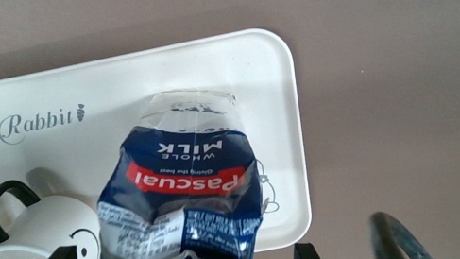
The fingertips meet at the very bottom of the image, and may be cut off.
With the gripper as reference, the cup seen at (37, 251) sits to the left.
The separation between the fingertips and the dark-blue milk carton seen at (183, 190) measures 2.8 centimetres.
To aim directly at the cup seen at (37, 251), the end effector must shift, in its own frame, down.
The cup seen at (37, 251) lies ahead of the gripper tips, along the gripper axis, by 10.8 centimetres.
